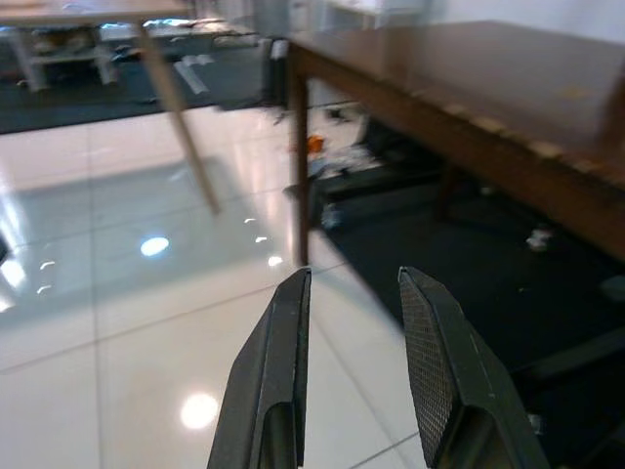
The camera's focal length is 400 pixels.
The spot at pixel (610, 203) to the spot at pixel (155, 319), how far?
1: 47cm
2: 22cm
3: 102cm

3

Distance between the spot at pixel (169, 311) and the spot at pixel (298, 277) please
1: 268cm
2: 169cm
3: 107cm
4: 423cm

3

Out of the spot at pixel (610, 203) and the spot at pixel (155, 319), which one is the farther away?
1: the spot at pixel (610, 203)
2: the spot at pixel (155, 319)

2

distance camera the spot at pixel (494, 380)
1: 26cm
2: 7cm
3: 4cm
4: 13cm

2

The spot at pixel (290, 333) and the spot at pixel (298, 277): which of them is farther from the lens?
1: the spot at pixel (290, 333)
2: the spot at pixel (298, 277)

2

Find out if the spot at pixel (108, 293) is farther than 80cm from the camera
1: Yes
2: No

1

